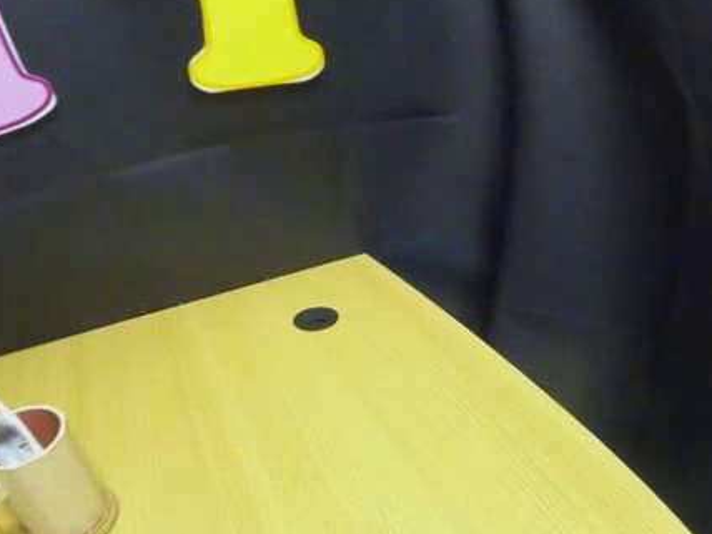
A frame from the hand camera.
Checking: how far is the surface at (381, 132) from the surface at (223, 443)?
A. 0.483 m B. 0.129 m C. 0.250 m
A

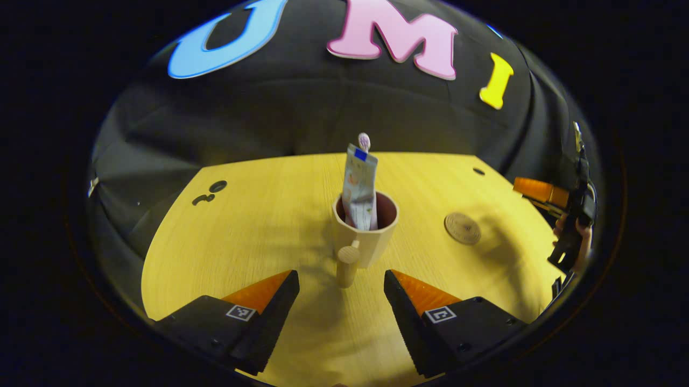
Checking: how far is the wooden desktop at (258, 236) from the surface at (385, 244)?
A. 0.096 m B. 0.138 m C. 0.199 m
C

